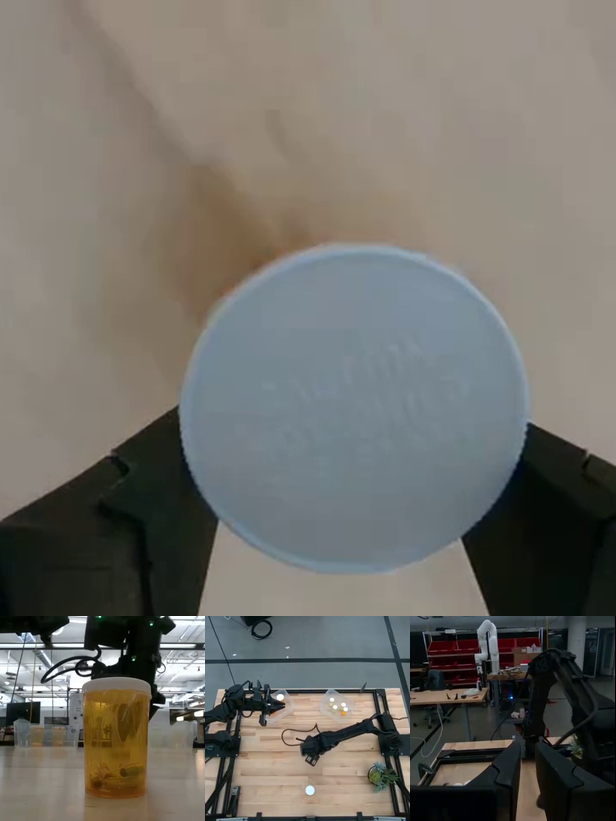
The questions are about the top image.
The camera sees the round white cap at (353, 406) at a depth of 71 mm.
